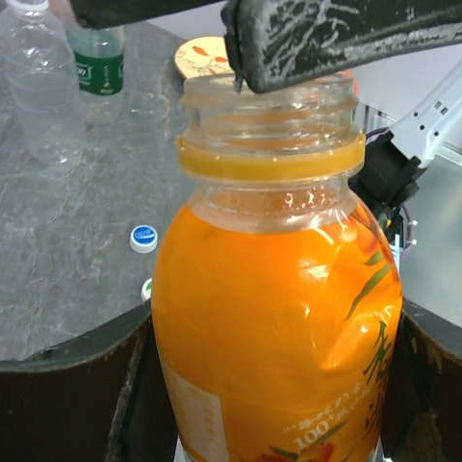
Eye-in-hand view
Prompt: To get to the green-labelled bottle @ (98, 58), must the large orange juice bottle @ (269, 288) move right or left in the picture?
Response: left

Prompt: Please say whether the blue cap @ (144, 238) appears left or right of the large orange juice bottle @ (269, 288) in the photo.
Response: left

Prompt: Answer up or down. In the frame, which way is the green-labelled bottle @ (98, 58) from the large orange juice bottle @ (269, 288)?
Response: up

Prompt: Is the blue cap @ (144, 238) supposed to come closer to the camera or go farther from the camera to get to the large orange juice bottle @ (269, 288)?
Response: closer

